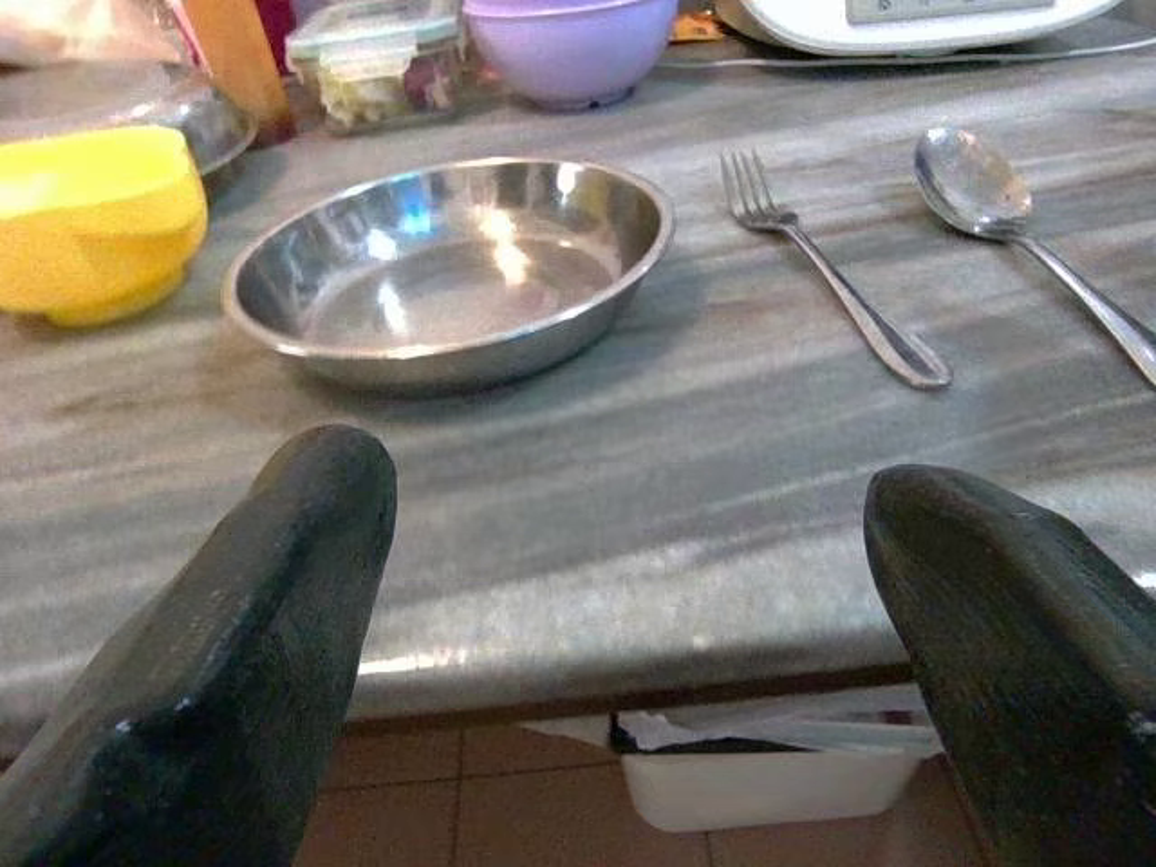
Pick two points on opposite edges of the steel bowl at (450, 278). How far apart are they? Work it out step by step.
Actual span ≈ 15.1 cm
Opposite edges: (229, 315), (669, 242)
Apparent span = √((669 - 229)² + (315 - 242)²) = 446 px
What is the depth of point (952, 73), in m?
0.48
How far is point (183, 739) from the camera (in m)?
0.06
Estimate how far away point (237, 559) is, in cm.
6.8
